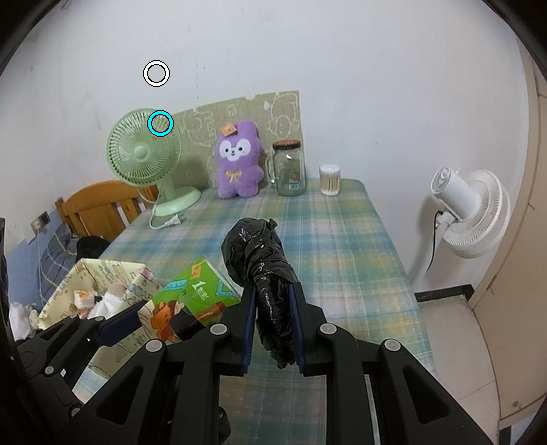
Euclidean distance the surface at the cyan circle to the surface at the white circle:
27.6 cm
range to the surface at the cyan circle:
41.1 cm
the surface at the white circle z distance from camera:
45.6 cm
